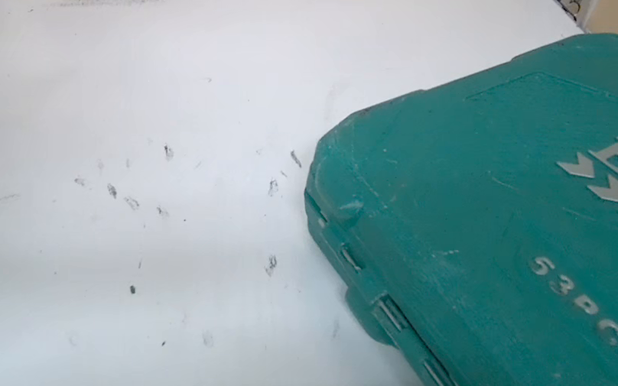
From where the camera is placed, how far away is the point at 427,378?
18.3 cm

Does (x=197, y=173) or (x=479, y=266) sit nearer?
(x=479, y=266)

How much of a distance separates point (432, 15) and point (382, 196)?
0.864 feet

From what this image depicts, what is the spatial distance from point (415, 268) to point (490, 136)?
7.6 centimetres

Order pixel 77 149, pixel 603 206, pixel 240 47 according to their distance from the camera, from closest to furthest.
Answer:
pixel 603 206
pixel 77 149
pixel 240 47

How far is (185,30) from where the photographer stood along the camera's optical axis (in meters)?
0.38

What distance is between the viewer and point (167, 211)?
25.5 centimetres

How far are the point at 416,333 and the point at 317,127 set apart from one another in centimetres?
15.3

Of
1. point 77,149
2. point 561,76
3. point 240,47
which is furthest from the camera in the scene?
point 240,47

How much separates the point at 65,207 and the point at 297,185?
0.397 ft

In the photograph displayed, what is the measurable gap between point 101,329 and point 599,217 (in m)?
0.20

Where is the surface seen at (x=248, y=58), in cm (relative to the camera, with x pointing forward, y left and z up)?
(35.7, 4.4, 9.0)

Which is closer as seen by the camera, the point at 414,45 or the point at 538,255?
the point at 538,255

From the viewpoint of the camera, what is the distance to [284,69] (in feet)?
1.15

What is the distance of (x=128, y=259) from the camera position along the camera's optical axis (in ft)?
0.76

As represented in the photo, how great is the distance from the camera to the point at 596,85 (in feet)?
0.82

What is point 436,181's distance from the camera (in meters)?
0.20

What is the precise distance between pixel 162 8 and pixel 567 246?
33.4cm

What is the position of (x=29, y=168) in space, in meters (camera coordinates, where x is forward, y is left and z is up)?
(0.266, 0.154, 0.013)

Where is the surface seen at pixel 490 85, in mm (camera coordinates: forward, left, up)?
(246, -82, 47)

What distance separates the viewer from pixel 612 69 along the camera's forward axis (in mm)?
259

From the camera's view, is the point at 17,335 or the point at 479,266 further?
the point at 17,335

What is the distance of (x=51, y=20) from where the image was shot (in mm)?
377
